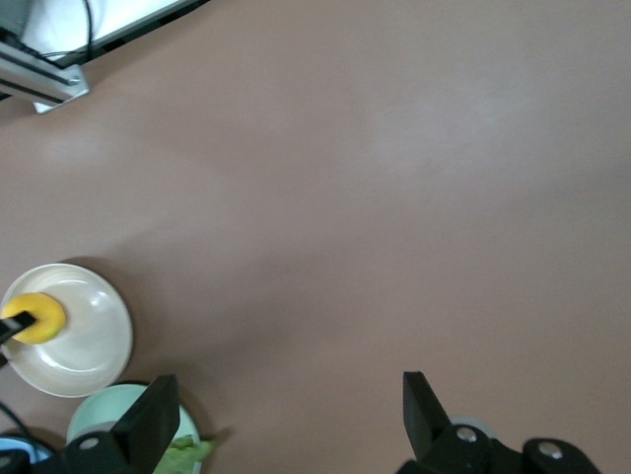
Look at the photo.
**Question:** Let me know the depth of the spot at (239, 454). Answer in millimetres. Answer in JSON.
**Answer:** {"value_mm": 576}

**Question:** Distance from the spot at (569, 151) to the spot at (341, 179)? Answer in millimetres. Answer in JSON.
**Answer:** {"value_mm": 298}

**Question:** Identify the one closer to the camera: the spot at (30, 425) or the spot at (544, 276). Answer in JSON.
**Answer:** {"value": "spot at (544, 276)"}

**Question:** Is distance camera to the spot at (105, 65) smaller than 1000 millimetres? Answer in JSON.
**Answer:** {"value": true}

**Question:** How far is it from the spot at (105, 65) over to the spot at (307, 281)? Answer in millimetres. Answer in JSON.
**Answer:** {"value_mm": 414}

